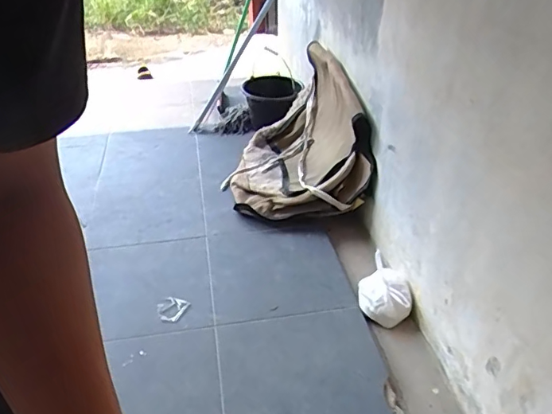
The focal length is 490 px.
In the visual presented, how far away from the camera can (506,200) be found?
3.060 ft

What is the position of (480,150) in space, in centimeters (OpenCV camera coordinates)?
(39.9, -11.1, 96.5)

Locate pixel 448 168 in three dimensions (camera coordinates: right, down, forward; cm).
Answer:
(37.8, -8.4, 108.3)

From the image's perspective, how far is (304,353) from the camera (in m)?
1.168

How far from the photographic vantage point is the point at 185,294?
136.5cm

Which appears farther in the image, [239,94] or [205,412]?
[239,94]

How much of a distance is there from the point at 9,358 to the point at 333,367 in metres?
0.882

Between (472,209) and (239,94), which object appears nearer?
(472,209)

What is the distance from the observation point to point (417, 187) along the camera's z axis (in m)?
1.230

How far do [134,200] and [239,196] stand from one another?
0.386m

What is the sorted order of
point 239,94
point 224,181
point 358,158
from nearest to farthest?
point 358,158 < point 224,181 < point 239,94

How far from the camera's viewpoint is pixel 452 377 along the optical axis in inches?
43.59

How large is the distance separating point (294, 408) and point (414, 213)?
1.771 feet

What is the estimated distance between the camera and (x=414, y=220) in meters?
1.243

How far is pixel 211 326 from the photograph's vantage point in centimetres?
126.4

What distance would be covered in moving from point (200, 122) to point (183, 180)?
40.9cm

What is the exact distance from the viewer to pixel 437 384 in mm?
1121

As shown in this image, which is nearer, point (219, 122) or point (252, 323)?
point (252, 323)

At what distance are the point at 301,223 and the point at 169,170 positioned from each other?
2.061 feet

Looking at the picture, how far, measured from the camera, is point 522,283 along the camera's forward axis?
0.885 meters

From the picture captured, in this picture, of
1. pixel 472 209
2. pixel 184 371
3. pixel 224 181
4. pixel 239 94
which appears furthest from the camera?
pixel 239 94

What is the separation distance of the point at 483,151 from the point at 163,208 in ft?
3.621

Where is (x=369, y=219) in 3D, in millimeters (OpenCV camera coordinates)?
(285, 38, 1511)
